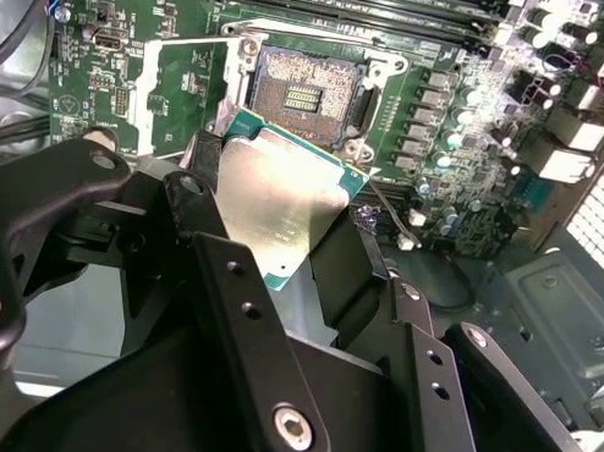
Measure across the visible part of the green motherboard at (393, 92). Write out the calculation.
Real span ~ 30.2 cm
Edge pixels: (51, 92), (602, 92)
Span in pixels = 602 - 51 = 551 px
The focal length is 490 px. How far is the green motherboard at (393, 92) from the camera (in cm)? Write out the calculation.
Depth = focal length * real span / span in pixels = 490 * 30.2 / 551 = 26.9 cm
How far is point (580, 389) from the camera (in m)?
0.221
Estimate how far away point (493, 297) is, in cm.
29.1
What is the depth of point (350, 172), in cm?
14.2
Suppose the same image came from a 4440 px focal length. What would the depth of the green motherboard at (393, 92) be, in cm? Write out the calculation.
Depth = focal length * real span / span in pixels = 4440 * 30.2 / 551 = 243.4 cm
